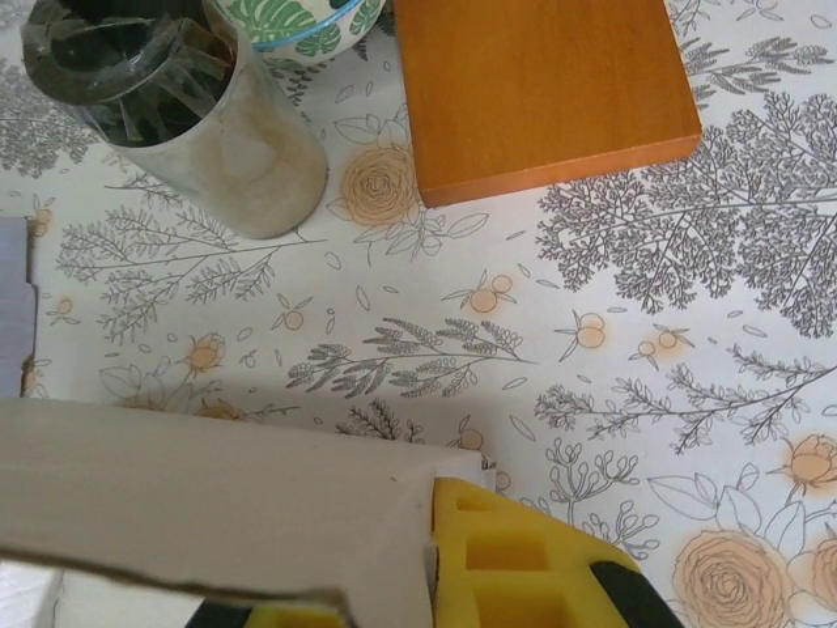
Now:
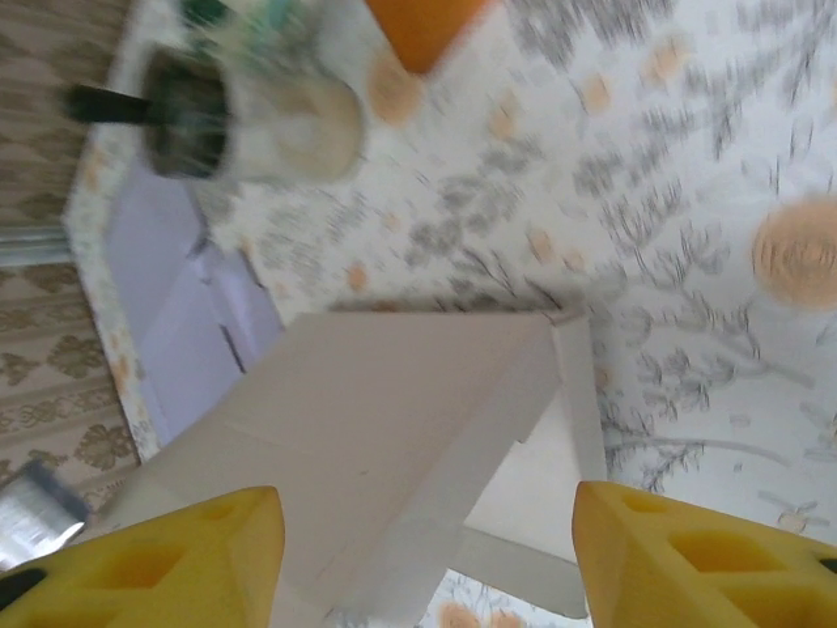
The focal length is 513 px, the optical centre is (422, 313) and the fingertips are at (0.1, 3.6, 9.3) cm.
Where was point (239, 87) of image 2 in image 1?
[234, 79]
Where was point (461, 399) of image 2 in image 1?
out of view
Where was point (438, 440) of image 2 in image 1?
out of view
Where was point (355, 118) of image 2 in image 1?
[319, 189]
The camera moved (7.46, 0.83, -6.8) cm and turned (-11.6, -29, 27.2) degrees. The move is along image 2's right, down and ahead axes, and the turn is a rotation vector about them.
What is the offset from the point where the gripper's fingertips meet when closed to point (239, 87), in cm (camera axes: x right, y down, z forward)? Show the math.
In image 1: (234, 79)
Lens distortion: small
With the camera's turn undone = (234, 79) rotated by (11.6, 29, -27.2) degrees = (379, 31)
Parallax in x = 379 − 239 = 140 px
Pixels from centre = 379 − 422 = -43 px
Depth = (focal length × move right − pixels from centre × move ahead) ÷ parallax = (513 × 7.46 − (-43) × (-6.8)) ÷ 140 = (3826.98 − 292.4) ÷ 140 = 3534.58 ÷ 140 = 25.2 cm
Right of the camera ≈ -9.1 cm
Down from the camera ≈ -11.3 cm
Offset = (right, down, depth) − fingertips = (-9.1, -11.3, 25.2) − (0.1, 3.6, 9.3) = (-9.2, -14.9, 15.9) cm
Would closing now pinch that exact spot? no
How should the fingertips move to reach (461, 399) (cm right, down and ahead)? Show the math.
In image 1: out of view, so can't triangulate
Depth by eye ≈ 18.7 cm
Right of the camera = (x − centre x) × depth ÷ focal length = (461 − 422) × 18.7 ÷ 513 = 1.4 cm
Down from the camera = (y − centre y) × depth ÷ focal length = (399 − 313) × 18.7 ÷ 513 = 3.1 cm
Offset = (right, down, depth) − fingertips = (1.4, 3.1, 18.7) − (0.1, 3.6, 9.3) = (1.3, -0.5, 9.4) cm
Would closing now pinch that exact spot? no
